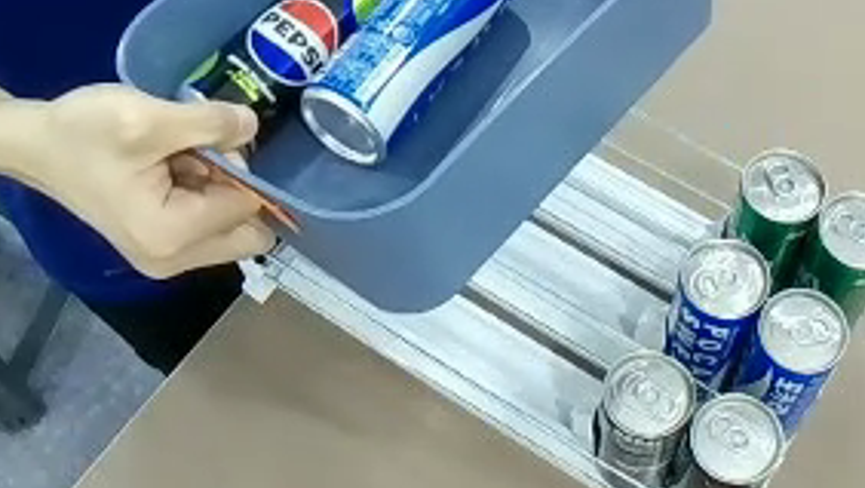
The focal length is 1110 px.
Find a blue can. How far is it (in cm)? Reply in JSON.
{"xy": [421, 41], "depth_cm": 53.0}
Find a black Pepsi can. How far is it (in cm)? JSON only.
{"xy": [302, 29], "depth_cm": 53.9}
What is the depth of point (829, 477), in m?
0.703
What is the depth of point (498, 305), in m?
0.764
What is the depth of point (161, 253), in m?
0.491
